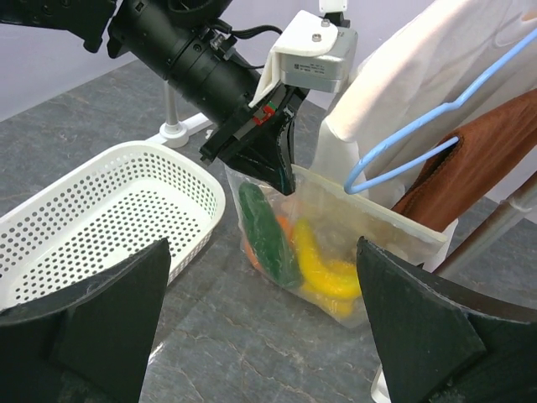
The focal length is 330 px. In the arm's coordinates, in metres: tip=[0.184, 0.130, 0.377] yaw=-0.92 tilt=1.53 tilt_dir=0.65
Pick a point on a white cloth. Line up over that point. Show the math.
White cloth: at (428, 63)
Spot straight below the gripper: (242, 386)
Error right in the picture ≈ 0.107 m
Error up in the picture ≈ 0.129 m
Picture right, in the arm's axes = (cos(yaw), sin(yaw)) = (cos(-0.92), sin(-0.92)) = (0.606, -0.796)
Picture up, in the arm's axes = (-sin(yaw), cos(yaw)) = (0.796, 0.606)
Move = error right × picture right + error up × picture up = 0.107 × (0.606, -0.796) + 0.129 × (0.796, 0.606) = (0.168, -0.007) m
New position = tip + move = (0.184, 0.130) + (0.168, -0.007) = (0.352, 0.123) m
Distance to move = √(0.168² + (-0.007)²) = 0.168 m
Already lined up (within 0.02 m)? 0.168 ≥ 0.02, so no
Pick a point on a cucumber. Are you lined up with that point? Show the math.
Cucumber: at (267, 239)
Spot straight below the gripper: (242, 386)
Error right in the picture ≈ 0.021 m
Error up in the picture ≈ 0.140 m
Picture right, in the arm's axes = (cos(yaw), sin(yaw)) = (cos(-0.92), sin(-0.92)) = (0.606, -0.796)
Picture up, in the arm's axes = (-sin(yaw), cos(yaw)) = (0.796, 0.606)
Move = error right × picture right + error up × picture up = 0.021 × (0.606, -0.796) + 0.140 × (0.796, 0.606) = (0.124, 0.068) m
New position = tip + move = (0.184, 0.130) + (0.124, 0.068) = (0.308, 0.198) m
Distance to move = √(0.124² + 0.068²) = 0.141 m
Lined up (within 0.02 m)? 0.141 ≥ 0.02, so no
